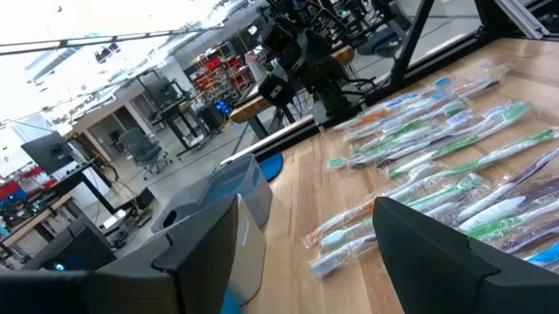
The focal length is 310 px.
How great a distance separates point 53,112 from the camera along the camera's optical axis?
188.35 inches

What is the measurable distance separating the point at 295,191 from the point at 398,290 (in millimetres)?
460

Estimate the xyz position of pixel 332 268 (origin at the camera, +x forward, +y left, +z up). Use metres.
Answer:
(0.338, -0.058, -0.121)

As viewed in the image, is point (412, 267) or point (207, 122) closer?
point (412, 267)

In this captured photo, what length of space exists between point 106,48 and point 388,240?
18.892ft

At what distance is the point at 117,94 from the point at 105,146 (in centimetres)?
88.1

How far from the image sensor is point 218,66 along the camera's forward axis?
5.24 meters

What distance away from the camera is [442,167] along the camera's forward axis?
38.6cm

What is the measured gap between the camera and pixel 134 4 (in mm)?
4771

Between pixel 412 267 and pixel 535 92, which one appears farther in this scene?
pixel 535 92

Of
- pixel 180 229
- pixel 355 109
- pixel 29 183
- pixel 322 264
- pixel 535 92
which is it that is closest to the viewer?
pixel 180 229

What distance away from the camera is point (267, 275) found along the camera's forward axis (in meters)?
0.39

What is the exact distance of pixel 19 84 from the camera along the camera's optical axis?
4523 mm

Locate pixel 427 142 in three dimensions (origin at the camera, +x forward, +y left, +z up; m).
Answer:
(0.447, -0.212, 0.020)

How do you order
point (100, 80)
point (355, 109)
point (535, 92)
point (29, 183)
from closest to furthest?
point (535, 92), point (355, 109), point (29, 183), point (100, 80)

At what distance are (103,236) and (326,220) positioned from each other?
4073mm

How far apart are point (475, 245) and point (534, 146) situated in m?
0.36

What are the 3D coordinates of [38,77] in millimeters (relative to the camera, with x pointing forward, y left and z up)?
(4671, 3603, 1192)

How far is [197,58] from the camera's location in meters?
5.18

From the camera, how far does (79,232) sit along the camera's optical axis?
3.44 metres

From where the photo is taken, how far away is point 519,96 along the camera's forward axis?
427 millimetres

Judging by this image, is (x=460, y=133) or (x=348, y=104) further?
(x=348, y=104)

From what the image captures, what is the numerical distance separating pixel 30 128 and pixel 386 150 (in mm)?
5252
